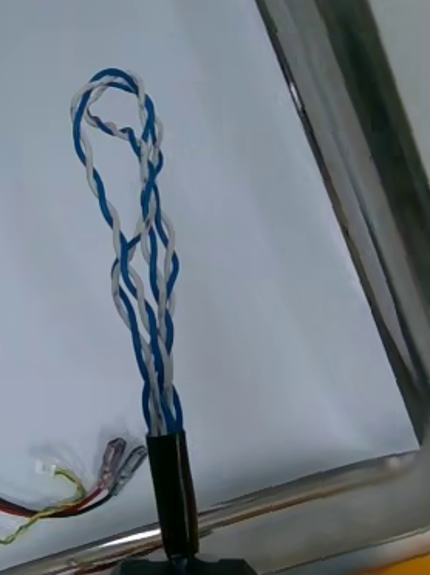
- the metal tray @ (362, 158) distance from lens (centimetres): 17.5
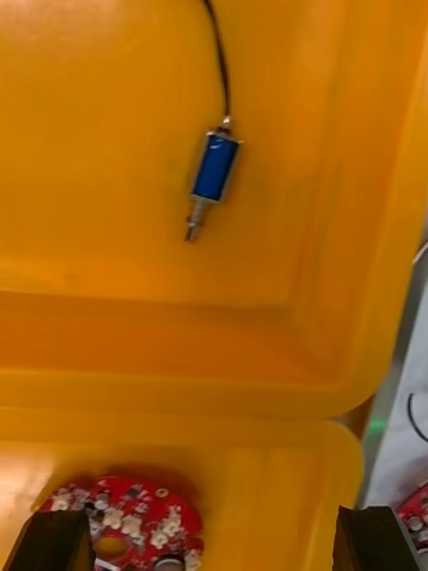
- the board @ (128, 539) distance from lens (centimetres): 29.4
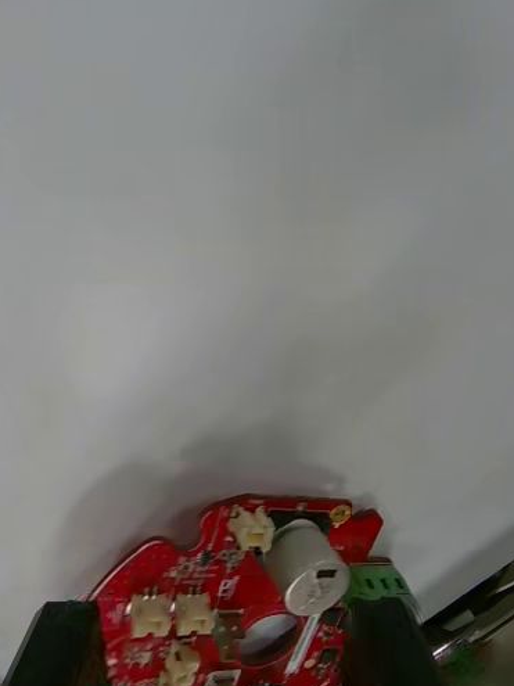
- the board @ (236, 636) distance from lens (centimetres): 13.7
